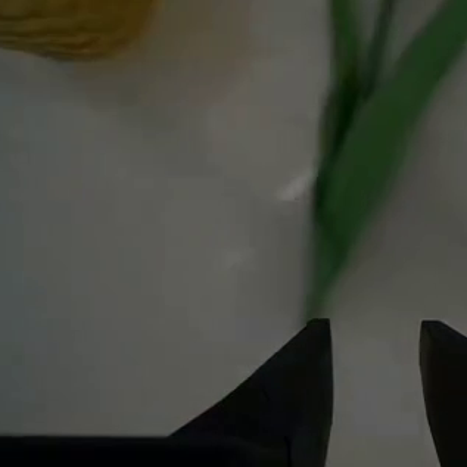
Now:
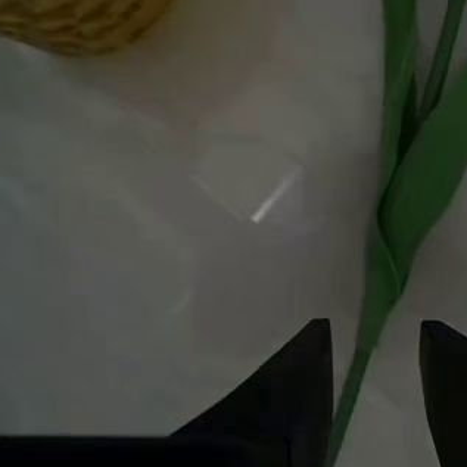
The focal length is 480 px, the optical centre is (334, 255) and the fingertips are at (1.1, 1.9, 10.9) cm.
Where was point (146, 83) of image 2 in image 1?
[136, 81]
